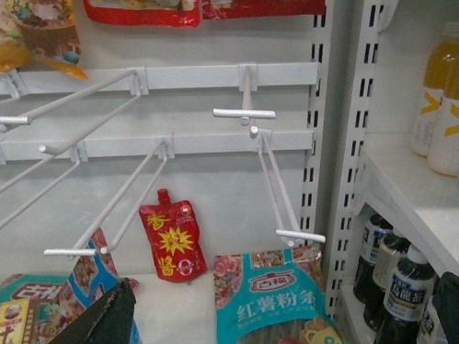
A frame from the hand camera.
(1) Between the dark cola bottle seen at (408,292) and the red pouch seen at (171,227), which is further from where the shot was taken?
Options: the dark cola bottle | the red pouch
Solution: the red pouch
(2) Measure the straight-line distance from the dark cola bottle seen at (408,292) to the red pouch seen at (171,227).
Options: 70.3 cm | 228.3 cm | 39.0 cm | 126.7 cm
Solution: 39.0 cm
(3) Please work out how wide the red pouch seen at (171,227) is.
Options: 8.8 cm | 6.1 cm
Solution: 8.8 cm
